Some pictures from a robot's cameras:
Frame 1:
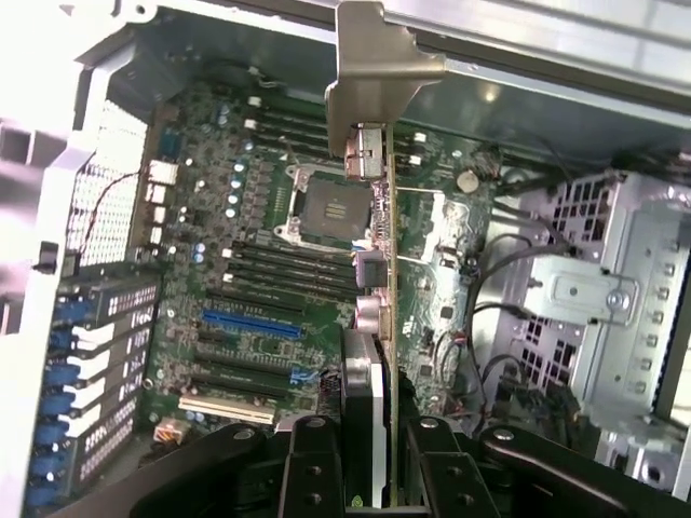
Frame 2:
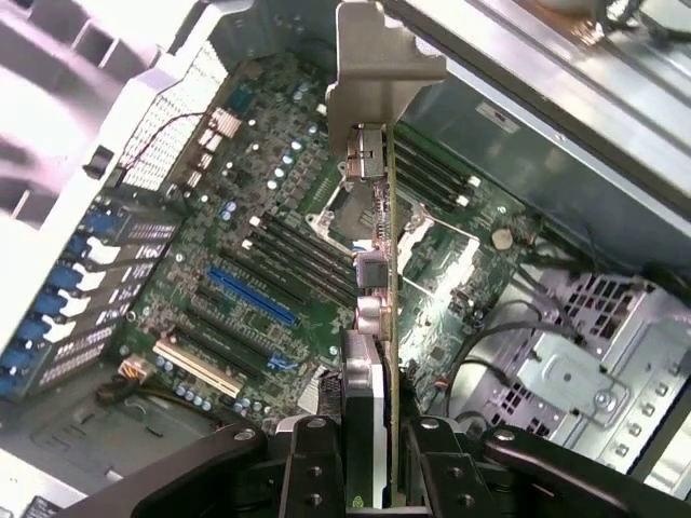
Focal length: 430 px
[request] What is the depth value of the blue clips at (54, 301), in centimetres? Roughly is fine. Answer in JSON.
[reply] {"value_cm": 26}
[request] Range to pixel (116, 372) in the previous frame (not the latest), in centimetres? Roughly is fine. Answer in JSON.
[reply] {"value_cm": 33}
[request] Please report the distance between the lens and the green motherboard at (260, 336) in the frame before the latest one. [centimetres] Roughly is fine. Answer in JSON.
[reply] {"value_cm": 39}
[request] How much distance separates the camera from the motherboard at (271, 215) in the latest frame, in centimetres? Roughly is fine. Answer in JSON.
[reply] {"value_cm": 37}
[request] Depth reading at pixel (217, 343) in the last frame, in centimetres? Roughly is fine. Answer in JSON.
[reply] {"value_cm": 39}
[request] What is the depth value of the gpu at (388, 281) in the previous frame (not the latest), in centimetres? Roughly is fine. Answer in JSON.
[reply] {"value_cm": 14}
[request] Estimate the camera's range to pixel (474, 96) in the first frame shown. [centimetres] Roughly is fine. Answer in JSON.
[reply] {"value_cm": 28}
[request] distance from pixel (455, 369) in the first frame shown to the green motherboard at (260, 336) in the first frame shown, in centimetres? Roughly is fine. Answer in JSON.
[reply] {"value_cm": 18}
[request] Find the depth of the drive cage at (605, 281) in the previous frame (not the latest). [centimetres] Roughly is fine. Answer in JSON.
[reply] {"value_cm": 32}
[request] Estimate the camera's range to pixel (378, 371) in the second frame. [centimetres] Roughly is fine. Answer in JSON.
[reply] {"value_cm": 12}
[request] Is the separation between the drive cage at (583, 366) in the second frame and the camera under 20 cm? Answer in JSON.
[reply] {"value": false}
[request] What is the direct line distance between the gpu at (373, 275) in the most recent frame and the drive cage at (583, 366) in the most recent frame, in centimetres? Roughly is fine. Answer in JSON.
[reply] {"value_cm": 26}
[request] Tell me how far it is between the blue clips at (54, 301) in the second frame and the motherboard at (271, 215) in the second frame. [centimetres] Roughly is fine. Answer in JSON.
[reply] {"value_cm": 17}
